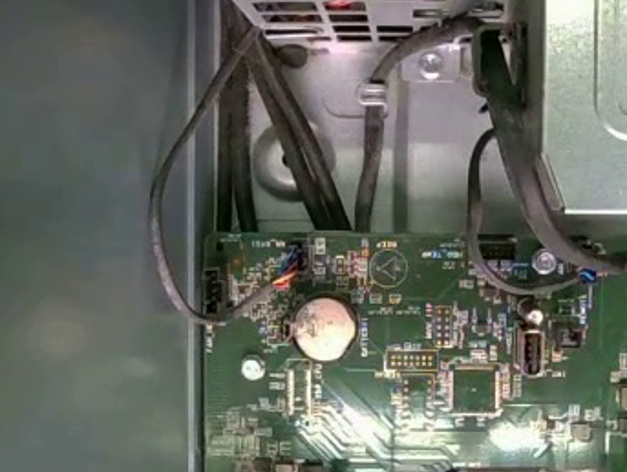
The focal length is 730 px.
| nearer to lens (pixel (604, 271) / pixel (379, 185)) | pixel (604, 271) |
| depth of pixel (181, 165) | 22.5 centimetres |
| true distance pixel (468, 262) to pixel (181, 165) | 9.5 centimetres |
